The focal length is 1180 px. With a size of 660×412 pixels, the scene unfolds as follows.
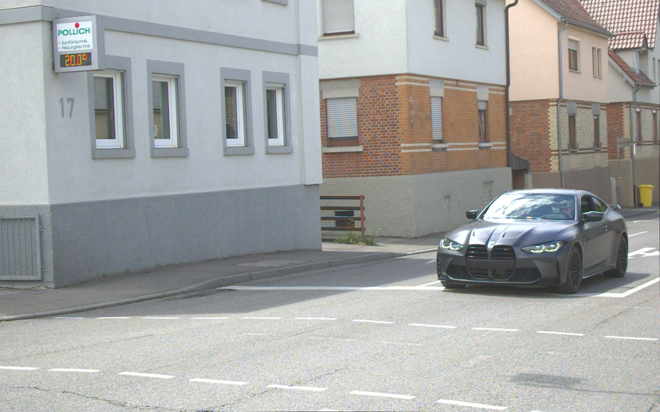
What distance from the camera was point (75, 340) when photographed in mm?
11984

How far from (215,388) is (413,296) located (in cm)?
736

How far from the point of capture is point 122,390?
8.62 m

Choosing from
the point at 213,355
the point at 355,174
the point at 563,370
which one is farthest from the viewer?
the point at 355,174

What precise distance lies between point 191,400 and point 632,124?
51207mm

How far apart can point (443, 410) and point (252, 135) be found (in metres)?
15.9

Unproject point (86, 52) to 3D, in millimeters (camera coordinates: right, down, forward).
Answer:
(-3633, -2241, 17715)

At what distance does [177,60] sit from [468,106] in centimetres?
1525

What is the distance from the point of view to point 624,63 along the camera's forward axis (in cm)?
5627

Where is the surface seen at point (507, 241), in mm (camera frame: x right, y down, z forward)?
(2393, 530, 15714)

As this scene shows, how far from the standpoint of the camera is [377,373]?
9423mm

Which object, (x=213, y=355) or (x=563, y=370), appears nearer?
(x=563, y=370)

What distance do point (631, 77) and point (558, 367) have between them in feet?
161

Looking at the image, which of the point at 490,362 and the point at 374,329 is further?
the point at 374,329

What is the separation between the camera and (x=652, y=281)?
18.1 m

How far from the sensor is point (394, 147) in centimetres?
3138

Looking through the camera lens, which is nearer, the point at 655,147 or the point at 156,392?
the point at 156,392

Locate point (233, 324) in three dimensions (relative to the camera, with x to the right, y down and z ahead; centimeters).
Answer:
(-104, 135, 1308)

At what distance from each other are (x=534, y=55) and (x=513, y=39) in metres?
6.93

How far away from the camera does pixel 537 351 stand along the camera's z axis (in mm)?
10695

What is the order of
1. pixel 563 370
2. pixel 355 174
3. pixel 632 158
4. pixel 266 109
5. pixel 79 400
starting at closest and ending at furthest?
pixel 79 400 → pixel 563 370 → pixel 266 109 → pixel 355 174 → pixel 632 158

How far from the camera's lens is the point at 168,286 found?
17934 mm

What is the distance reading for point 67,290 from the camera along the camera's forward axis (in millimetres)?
17815
